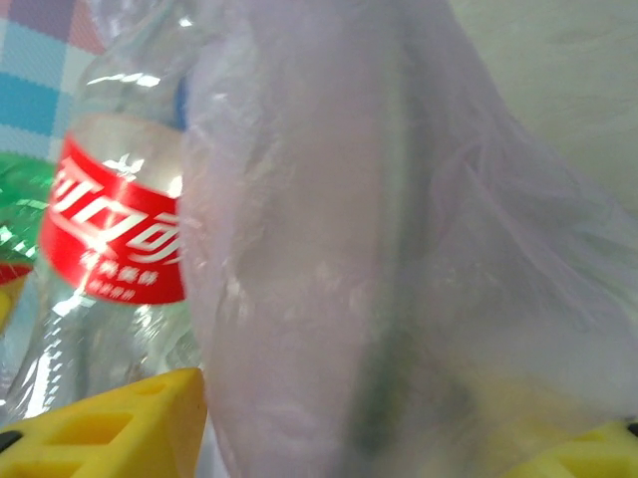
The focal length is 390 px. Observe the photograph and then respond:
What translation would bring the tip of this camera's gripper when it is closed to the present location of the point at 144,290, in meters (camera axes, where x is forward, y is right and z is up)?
(0.050, -0.064, 0.017)

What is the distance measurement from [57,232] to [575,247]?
0.30m

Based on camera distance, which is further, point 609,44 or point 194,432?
point 609,44

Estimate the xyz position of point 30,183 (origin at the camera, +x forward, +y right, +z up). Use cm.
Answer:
(21.9, -16.0, 3.2)

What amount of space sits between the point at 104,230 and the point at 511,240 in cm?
23.4

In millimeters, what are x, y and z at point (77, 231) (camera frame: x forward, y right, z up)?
(137, -83, 3)

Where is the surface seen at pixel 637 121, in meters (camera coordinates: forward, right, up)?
(0.271, 0.225, 0.083)

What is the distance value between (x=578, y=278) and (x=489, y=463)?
0.783 ft

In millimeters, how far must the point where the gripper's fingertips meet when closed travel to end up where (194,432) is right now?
30

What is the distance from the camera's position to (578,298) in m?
0.25

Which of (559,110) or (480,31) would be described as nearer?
(559,110)

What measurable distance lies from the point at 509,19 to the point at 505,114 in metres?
0.10

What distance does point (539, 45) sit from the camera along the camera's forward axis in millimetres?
327

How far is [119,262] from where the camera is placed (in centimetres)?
13.9

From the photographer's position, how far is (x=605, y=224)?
0.879 ft

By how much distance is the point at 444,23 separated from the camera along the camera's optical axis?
1.193 feet

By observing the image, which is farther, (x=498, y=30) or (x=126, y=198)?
(x=498, y=30)

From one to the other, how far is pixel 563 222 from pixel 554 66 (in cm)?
13.8

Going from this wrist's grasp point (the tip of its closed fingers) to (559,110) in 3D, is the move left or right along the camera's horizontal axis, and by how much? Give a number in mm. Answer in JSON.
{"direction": "right", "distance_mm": 194}

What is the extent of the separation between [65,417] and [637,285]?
0.32 m

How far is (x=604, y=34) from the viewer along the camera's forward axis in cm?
29.3

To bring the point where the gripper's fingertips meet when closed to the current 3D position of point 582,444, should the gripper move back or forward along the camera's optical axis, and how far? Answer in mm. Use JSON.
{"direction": "back", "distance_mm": 34}

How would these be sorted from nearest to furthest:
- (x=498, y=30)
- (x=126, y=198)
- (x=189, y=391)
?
(x=189, y=391) < (x=126, y=198) < (x=498, y=30)

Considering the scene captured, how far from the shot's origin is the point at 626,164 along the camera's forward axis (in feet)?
0.89

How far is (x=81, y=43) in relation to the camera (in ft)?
2.39

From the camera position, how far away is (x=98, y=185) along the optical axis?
0.14m

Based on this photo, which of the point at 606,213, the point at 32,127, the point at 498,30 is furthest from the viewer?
the point at 32,127
